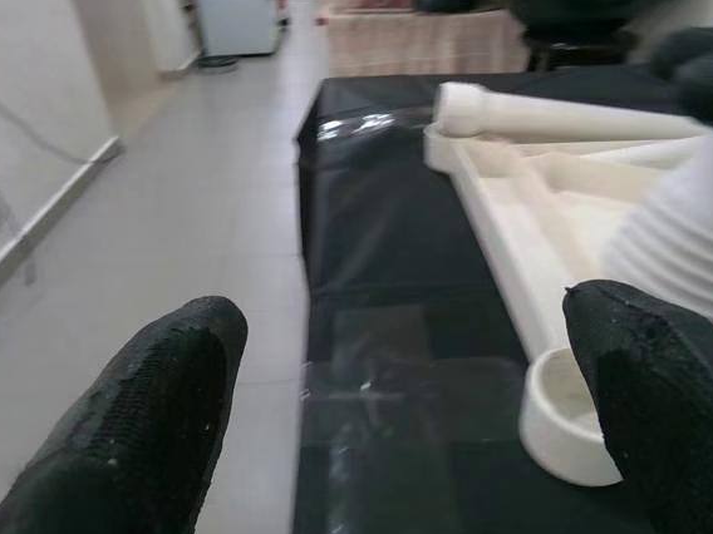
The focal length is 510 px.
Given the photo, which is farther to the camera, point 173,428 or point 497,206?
point 497,206

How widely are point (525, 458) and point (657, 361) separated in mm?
198

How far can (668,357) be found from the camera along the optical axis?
0.226ft

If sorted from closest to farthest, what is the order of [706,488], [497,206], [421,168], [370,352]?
1. [706,488]
2. [370,352]
3. [497,206]
4. [421,168]

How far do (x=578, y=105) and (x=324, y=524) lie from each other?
0.408 meters

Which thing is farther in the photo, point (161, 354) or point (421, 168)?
point (421, 168)

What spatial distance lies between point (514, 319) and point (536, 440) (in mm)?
115

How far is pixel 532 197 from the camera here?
1.347 feet

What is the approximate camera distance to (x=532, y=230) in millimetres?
373

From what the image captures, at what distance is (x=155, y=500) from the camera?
6.5 centimetres

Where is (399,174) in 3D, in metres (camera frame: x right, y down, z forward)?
(0.042, -0.089, 0.499)

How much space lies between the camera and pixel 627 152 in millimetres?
432

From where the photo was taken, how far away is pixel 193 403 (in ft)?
0.252

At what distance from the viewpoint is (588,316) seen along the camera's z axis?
9.0 cm

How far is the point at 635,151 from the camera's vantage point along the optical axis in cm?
43.2

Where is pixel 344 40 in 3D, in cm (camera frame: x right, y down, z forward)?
(-3.1, -58.6, 131.8)

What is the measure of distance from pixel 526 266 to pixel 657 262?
0.460ft

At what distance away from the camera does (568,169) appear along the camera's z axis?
1.410ft

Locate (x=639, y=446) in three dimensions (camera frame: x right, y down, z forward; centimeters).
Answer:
(4.1, 2.6, 7.4)

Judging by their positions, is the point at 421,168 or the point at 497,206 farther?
the point at 421,168

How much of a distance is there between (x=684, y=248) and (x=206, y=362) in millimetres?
151

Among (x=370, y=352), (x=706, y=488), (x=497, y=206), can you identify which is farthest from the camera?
(x=497, y=206)
